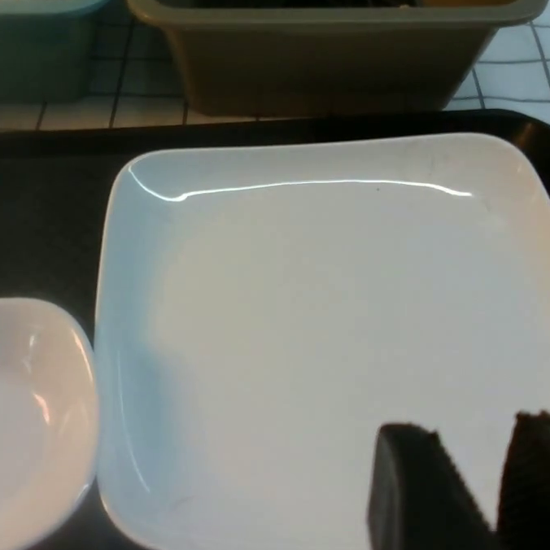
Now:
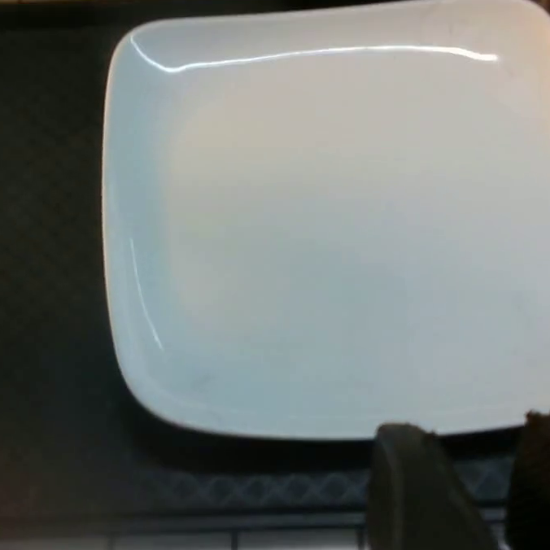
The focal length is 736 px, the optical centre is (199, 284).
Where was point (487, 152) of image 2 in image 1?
[466, 279]
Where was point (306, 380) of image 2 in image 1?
[289, 502]
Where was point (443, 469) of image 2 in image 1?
on the gripper
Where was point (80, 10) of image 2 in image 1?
[89, 141]
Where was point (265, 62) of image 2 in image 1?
[258, 190]
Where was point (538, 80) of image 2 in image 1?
[513, 212]
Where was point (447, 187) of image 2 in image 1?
[427, 313]
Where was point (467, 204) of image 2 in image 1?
[446, 330]
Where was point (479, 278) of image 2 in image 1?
[457, 403]
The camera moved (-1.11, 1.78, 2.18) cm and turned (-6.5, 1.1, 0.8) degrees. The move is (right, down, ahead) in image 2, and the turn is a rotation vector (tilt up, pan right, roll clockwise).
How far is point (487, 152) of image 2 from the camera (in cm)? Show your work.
Same point in image 1: (466, 279)
Lens distortion: small
Without the rotation = (466, 279) rotated by (6.5, -1.1, -0.8) degrees = (451, 192)
Disparity in y = 192 - 152 = 40 px
Pixels from centre = 192 - 284 = -92 px
Depth = (focal length · move down - pixels from centre · move ahead) / disparity = (736 · 1.78 - (-92) · 2.18) / 40 = (1310.08 - (-200.56)) / 40 = 1510.64 / 40 = 37.8 cm
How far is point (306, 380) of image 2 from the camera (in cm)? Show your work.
Same point in image 1: (289, 502)
Lens distortion: small
Without the rotation = (289, 502) rotated by (6.5, -1.1, -0.8) degrees = (275, 412)
Disparity in y = 412 - 380 = 32 px
Pixels from centre = 412 - 284 = 128 px
Depth = (focal length · move down - pixels from centre · move ahead) / disparity = (736 · 1.78 - 128 · 2.18) / 32 = (1310.08 - 279.04) / 32 = 1031.04 / 32 = 32.2 cm
